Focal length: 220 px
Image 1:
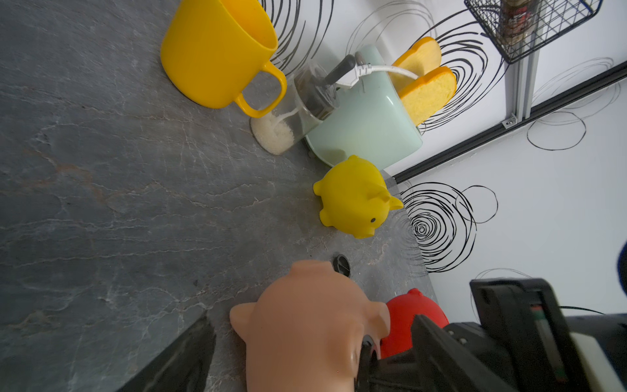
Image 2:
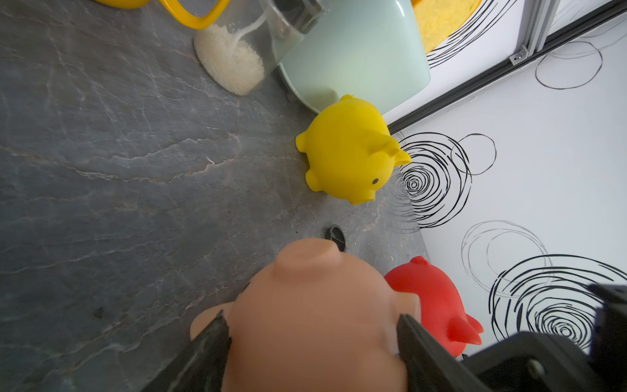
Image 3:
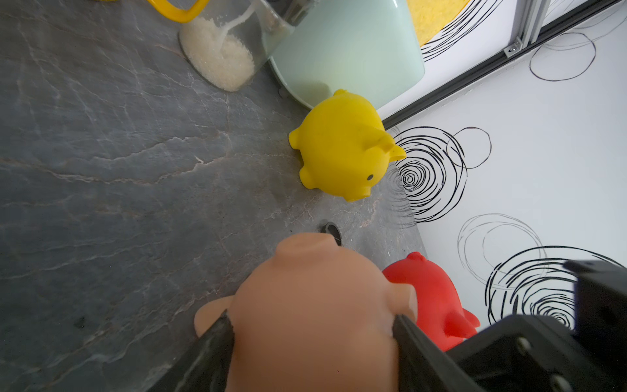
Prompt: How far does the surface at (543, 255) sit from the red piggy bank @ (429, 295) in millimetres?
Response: 567

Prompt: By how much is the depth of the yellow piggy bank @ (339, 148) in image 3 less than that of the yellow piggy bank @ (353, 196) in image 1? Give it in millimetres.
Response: 82

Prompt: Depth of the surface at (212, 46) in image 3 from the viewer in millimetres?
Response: 181

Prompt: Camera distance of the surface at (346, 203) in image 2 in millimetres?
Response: 346

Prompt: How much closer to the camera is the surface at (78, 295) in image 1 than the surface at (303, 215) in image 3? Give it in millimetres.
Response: 125

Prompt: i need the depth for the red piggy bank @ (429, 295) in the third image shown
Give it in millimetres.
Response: 259

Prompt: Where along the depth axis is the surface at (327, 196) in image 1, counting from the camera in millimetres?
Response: 343

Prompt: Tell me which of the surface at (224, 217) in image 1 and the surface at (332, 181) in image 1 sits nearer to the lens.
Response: surface at (224, 217) in image 1

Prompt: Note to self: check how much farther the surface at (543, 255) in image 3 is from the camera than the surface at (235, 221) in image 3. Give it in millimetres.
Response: 398

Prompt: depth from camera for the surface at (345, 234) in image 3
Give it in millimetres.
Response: 313

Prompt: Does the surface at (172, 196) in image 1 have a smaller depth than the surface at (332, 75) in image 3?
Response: Yes.

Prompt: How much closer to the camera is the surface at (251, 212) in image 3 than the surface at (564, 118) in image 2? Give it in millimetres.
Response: 381

